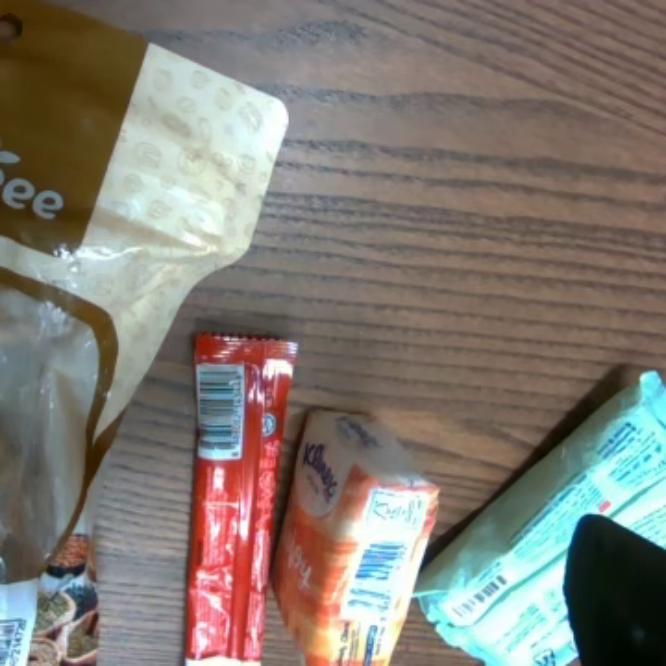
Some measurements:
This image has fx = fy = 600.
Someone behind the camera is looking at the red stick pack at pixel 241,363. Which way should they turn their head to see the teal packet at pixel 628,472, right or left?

right

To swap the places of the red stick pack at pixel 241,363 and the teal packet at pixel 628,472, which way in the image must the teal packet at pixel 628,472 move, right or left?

left

